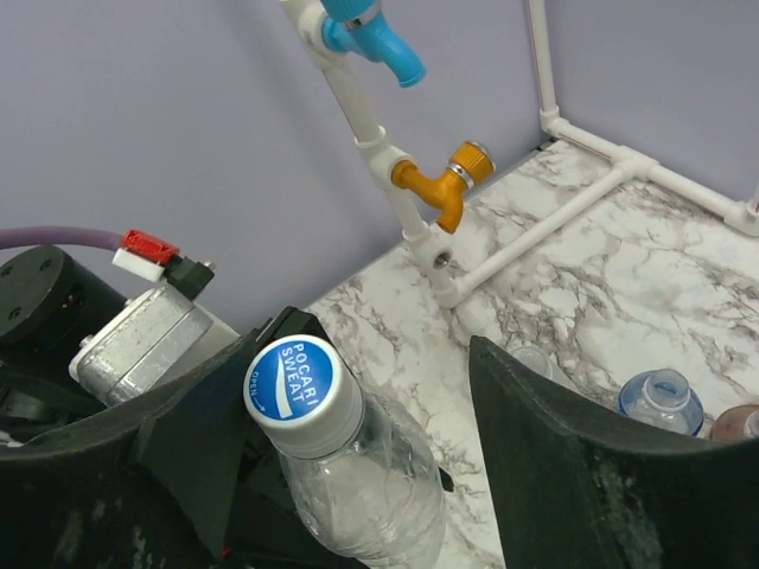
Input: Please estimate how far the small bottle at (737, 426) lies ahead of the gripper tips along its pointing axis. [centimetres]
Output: Estimated 6.8 cm.
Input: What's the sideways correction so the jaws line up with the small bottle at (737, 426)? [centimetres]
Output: About 28.6 cm to the right, I think.
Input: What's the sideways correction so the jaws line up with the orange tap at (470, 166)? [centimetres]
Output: Something like 8.5 cm to the right.
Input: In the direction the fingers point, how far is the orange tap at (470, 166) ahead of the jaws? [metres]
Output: 0.271 m.
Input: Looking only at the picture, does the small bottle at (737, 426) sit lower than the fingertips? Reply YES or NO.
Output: YES.
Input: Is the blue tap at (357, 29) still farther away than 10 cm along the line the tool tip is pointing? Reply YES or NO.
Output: YES
